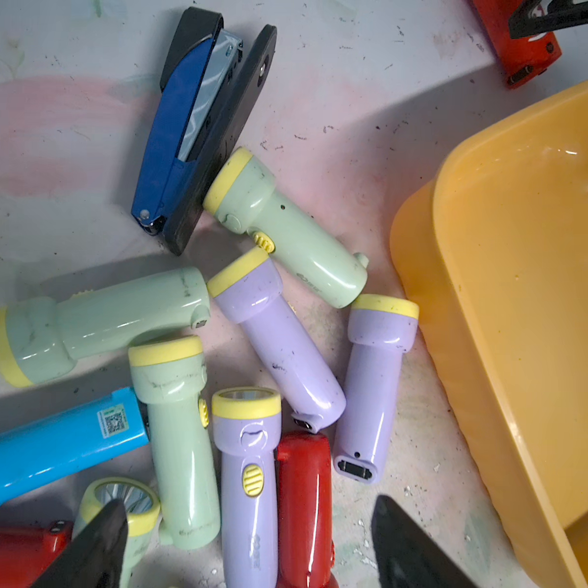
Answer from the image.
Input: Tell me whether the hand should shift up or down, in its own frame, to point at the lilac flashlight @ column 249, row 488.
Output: Down
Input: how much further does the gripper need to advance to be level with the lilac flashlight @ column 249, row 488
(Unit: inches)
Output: Roughly 2.8 inches
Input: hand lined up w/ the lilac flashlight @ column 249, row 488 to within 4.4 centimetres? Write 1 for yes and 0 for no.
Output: 0
